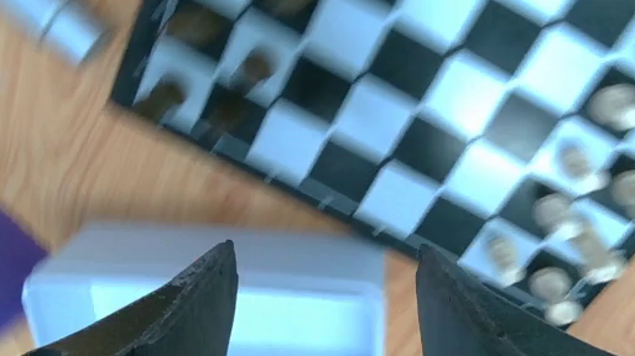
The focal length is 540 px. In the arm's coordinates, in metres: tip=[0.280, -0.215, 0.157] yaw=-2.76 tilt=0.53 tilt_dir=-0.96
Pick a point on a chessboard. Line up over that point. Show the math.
Chessboard: at (487, 64)
Spot straight below the gripper: (361, 132)
Gap right in the image ≈ 0.058 m
Gap up in the image ≈ 0.036 m
Image right, in the arm's axes = (cos(yaw), sin(yaw)) = (cos(-2.76), sin(-2.76)) = (-0.928, -0.372)
Image up, in the arm's axes = (-sin(yaw), cos(yaw)) = (0.372, -0.928)
Move = gap right × image right + gap up × image up = 0.058 × (-0.928, -0.372) + 0.036 × (0.372, -0.928) = (-0.040, -0.055) m
Target = tip + move = (0.280, -0.215) + (-0.040, -0.055) = (0.240, -0.270) m
Distance to move = √((-0.040)² + (-0.055)²) = 0.068 m
Lined up already (within 0.02 m)? 0.068 ≥ 0.02, so no
